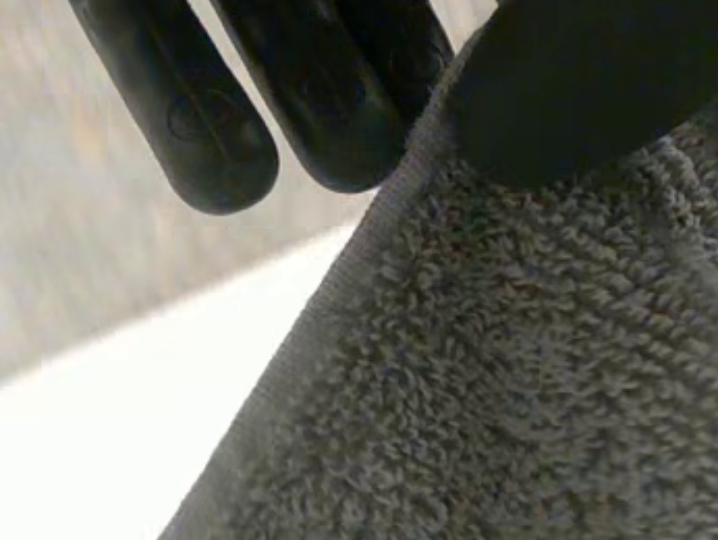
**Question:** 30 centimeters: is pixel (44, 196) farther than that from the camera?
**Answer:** Yes.

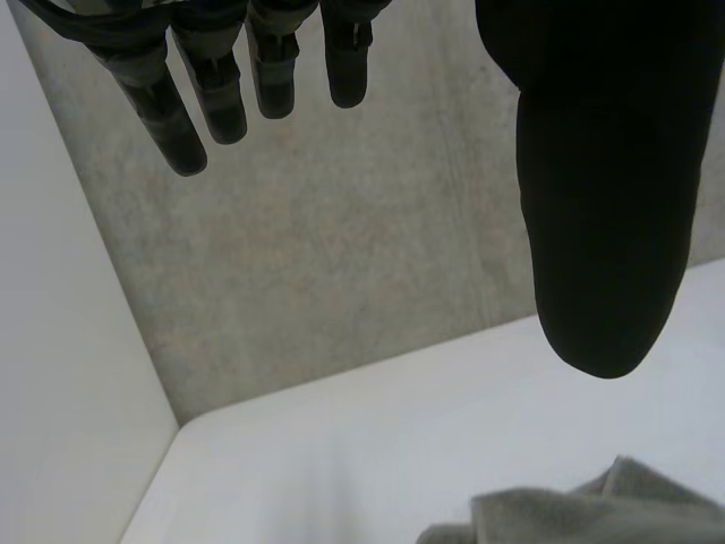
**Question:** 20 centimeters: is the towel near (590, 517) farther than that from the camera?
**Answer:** Yes.

